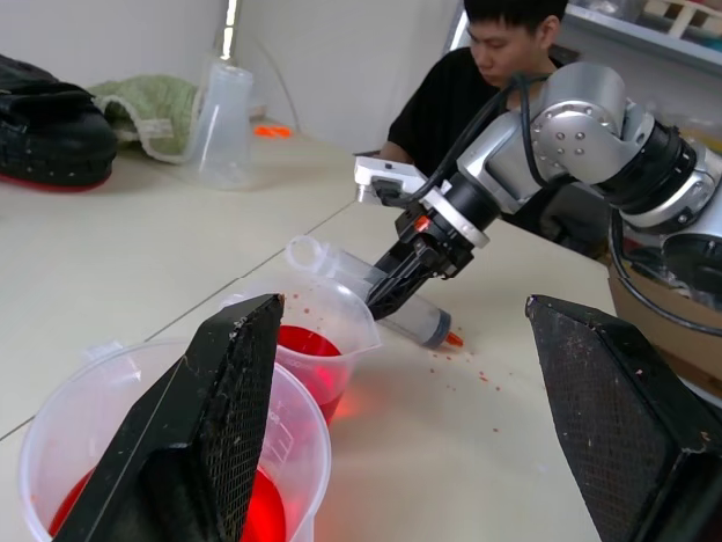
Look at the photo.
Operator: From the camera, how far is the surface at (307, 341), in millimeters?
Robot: Roughly 291 millimeters from the viewpoint.
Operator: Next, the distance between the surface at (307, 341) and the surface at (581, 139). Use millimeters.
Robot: I get 210 millimeters.
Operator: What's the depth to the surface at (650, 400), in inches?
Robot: The camera is 2.4 inches from the surface at (650, 400).
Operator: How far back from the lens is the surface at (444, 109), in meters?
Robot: 1.043 meters from the camera.
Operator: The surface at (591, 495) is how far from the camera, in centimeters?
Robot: Around 7.4 centimeters.
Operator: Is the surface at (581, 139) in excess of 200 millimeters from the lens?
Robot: Yes.
